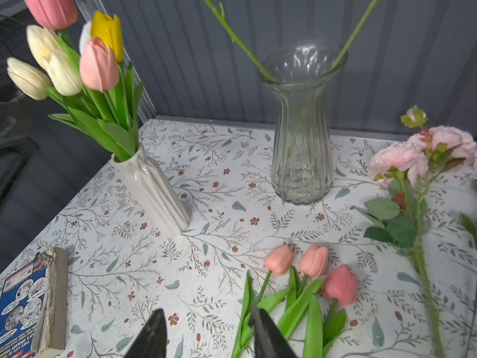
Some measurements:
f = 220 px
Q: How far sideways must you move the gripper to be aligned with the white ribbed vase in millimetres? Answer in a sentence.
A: My estimate is 97 mm left.
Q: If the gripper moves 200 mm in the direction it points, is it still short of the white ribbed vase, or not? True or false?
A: true
